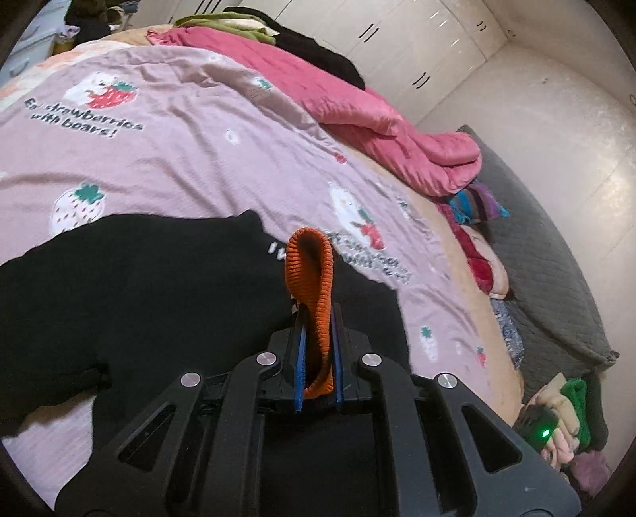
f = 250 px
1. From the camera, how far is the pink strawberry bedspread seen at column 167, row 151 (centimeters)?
26.3
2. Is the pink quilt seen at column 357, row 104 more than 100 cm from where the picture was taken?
No.
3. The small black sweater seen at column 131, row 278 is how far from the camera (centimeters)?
16.0
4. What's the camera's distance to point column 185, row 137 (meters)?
0.297
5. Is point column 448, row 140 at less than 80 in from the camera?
Yes.
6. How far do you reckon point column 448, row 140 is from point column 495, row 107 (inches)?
49.3
